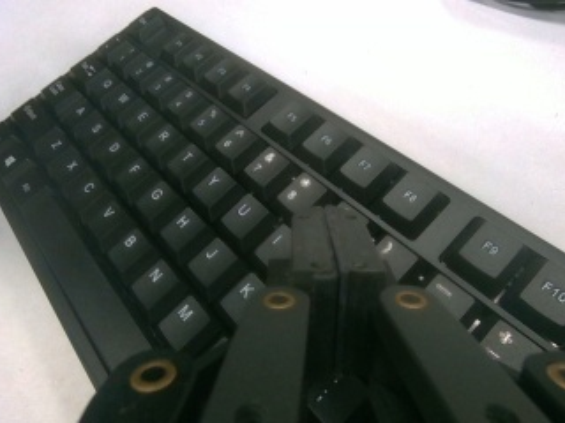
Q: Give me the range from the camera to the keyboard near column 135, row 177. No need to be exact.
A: It's roughly 16 centimeters from the lens.
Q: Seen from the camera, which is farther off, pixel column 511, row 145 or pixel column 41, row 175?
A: The more distant is pixel column 41, row 175.
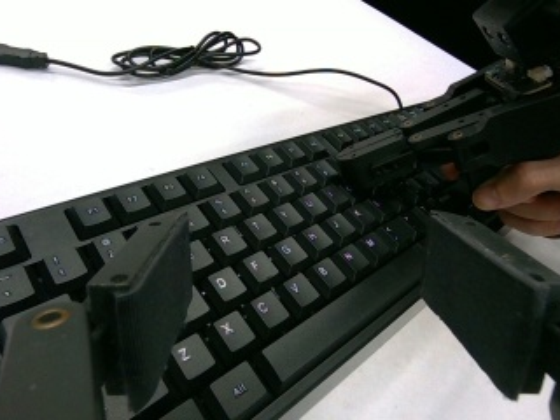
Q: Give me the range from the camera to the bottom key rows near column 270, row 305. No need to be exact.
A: It's roughly 16 centimeters from the lens.
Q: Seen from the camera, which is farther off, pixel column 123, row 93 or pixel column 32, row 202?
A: The more distant is pixel column 123, row 93.
